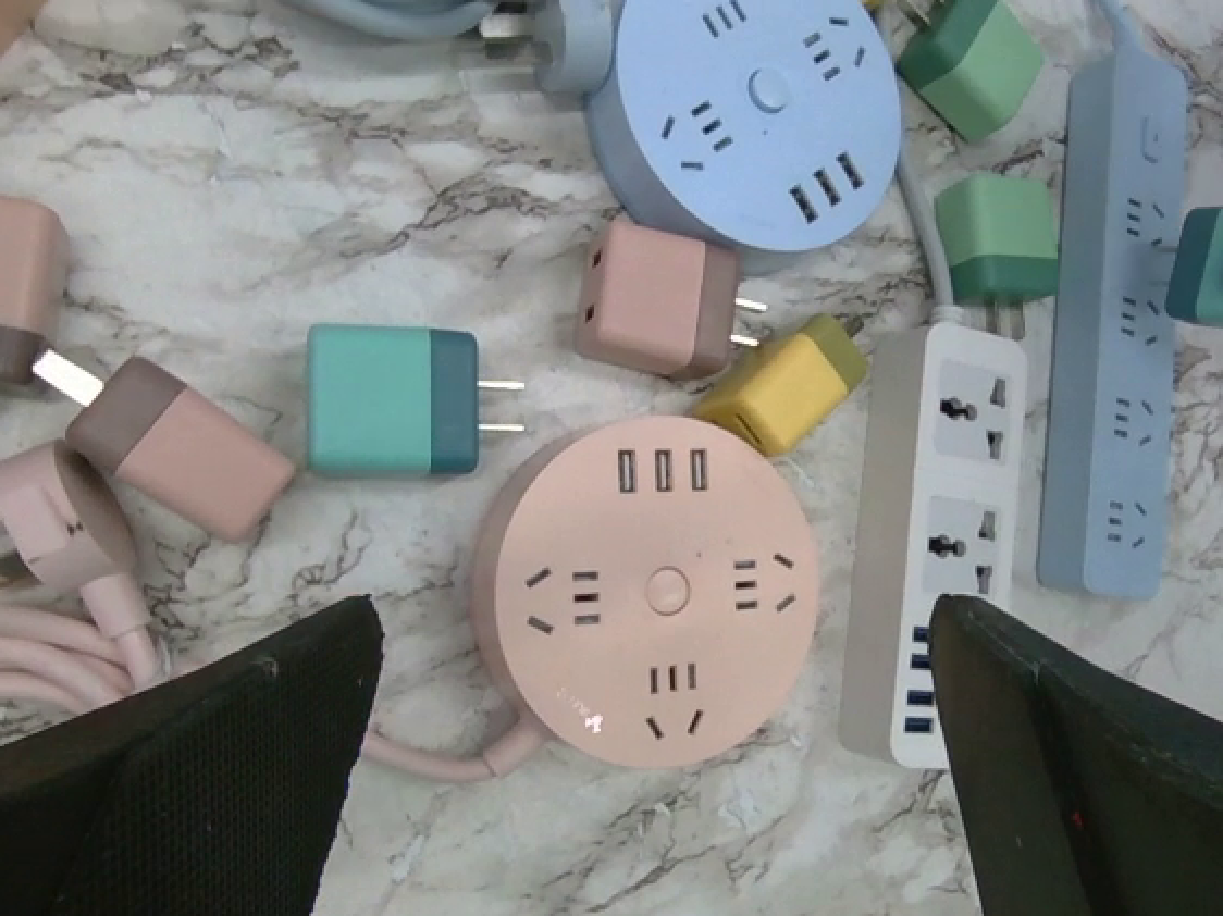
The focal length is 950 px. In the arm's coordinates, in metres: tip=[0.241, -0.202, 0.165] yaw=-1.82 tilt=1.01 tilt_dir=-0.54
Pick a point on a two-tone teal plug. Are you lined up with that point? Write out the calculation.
Two-tone teal plug: at (394, 377)
Spot straight below the gripper: (462, 593)
Offset right in the image ~ -0.025 m
Offset up in the image ~ 0.060 m
Image right, in the arm's axes = (cos(yaw), sin(yaw)) = (cos(-1.82), sin(-1.82)) = (-0.247, -0.969)
Image up, in the arm's axes = (-sin(yaw), cos(yaw)) = (0.969, -0.247)
Move = offset right * image right + offset up * image up = -0.025 * (-0.247, -0.969) + 0.060 * (0.969, -0.247) = (0.064, 0.009) m
New position = tip + move = (0.241, -0.202) + (0.064, 0.009) = (0.305, -0.193) m
Distance to move = sqrt(0.064**2 + 0.009**2) = 0.065 m
Lined up (within 0.02 m)? 0.065 >= 0.02, so no
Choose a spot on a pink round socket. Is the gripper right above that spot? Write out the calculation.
Pink round socket: at (643, 553)
Spot straight below the gripper: (462, 593)
Offset right in the image ~ 0.049 m
Offset up in the image ~ 0.013 m
Image right, in the arm's axes = (cos(yaw), sin(yaw)) = (cos(-1.82), sin(-1.82)) = (-0.247, -0.969)
Image up, in the arm's axes = (-sin(yaw), cos(yaw)) = (0.969, -0.247)
Move = offset right * image right + offset up * image up = 0.049 * (-0.247, -0.969) + 0.013 * (0.969, -0.247) = (0.000, -0.051) m
New position = tip + move = (0.241, -0.202) + (0.000, -0.051) = (0.241, -0.253) m
Distance to move = sqrt(0.000**2 + (-0.051)**2) = 0.051 m
Lined up (within 0.02 m)? 0.051 >= 0.02, so no
